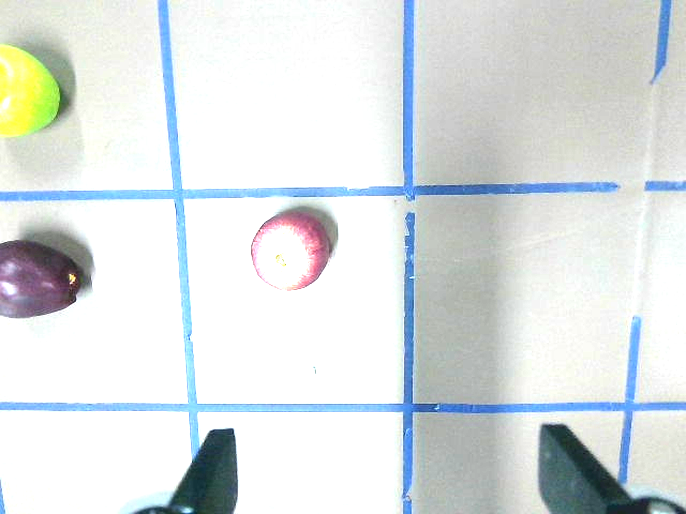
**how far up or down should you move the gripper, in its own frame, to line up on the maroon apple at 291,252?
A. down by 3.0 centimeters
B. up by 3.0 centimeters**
B. up by 3.0 centimeters

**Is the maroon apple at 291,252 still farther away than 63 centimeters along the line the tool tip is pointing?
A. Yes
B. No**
B. No

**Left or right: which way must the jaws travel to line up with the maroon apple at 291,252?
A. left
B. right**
A. left

